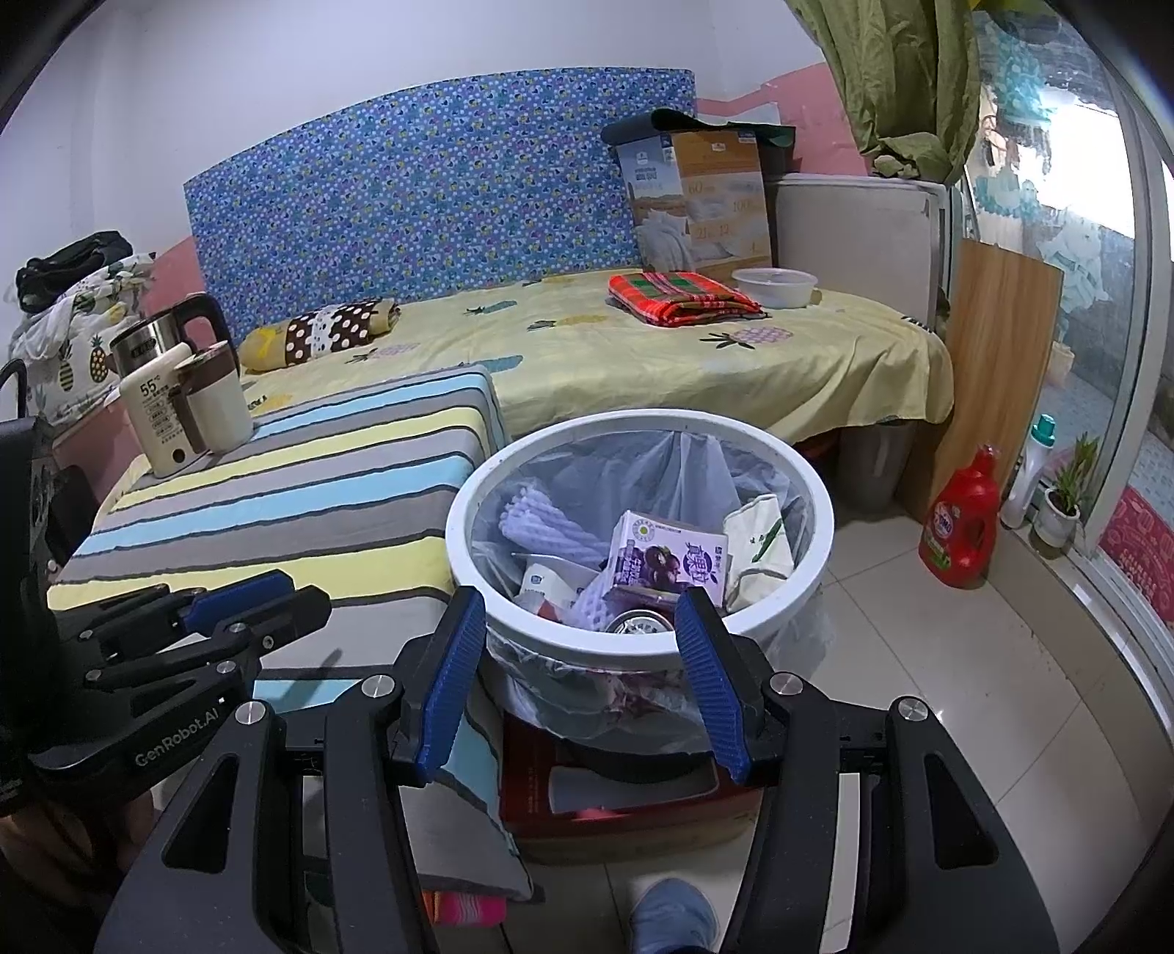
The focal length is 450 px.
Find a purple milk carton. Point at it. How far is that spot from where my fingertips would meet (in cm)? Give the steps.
Where the fingertips would meet: at (578, 611), depth ≈ 12.9 cm
Purple milk carton: at (658, 558), depth ≈ 26.0 cm
Forward = object depth - fingertip depth = 26.0 - 12.9 = 13.1 cm
Right of the fingertips ≈ 4.8 cm
Down from the fingertips ≈ 0.5 cm
Distance = sqrt(forward^2 + right^2 + down^2) = sqrt(13.1^2 + 4.8^2 + 0.5^2) = 14.0 cm
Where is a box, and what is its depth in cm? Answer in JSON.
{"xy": [695, 187], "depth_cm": 98.2}
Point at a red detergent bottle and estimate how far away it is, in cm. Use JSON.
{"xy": [960, 528], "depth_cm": 64.9}
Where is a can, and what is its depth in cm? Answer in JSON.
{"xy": [637, 621], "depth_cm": 25.1}
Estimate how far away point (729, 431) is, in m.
0.33
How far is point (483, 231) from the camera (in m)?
1.32
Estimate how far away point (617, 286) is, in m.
1.01
